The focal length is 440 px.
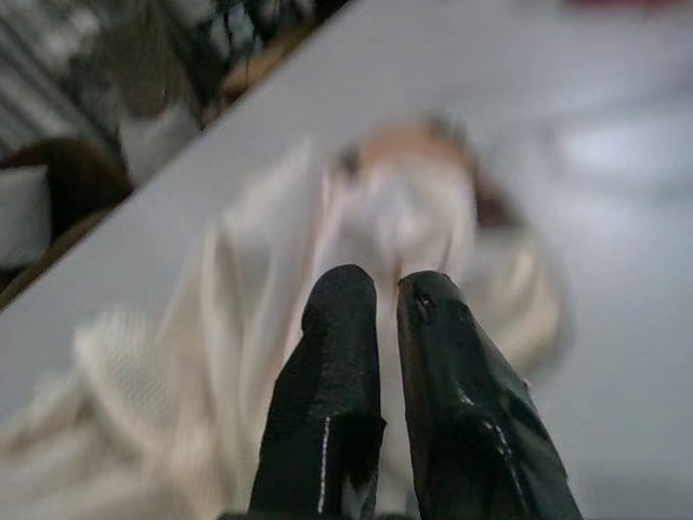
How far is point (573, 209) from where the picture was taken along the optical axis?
0.718 feet

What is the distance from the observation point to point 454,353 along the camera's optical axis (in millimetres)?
66

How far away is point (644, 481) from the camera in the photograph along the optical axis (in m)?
0.135

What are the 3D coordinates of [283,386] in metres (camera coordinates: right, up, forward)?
(-0.010, -0.019, 0.065)

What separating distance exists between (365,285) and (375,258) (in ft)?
0.173

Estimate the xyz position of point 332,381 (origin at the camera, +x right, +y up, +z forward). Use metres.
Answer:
(-0.003, -0.017, 0.061)

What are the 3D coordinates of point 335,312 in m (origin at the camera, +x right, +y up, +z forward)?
(-0.003, -0.010, 0.081)

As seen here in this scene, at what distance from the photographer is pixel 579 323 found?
17.7cm

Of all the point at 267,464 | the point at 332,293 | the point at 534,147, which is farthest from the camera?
the point at 534,147

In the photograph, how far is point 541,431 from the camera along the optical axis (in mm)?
64

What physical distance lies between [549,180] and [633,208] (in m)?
0.049

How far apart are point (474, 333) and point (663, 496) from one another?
113mm

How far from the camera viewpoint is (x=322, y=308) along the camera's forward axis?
0.084 m

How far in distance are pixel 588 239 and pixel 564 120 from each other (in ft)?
0.352

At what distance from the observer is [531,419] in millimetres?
62

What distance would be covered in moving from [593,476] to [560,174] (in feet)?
0.519

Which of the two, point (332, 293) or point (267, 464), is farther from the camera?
point (332, 293)

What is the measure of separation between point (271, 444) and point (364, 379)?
0.016m

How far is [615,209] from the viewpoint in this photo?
0.680ft

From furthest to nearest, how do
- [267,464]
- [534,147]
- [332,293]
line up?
[534,147], [332,293], [267,464]

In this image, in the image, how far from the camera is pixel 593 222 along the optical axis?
0.208 m

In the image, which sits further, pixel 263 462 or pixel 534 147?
pixel 534 147
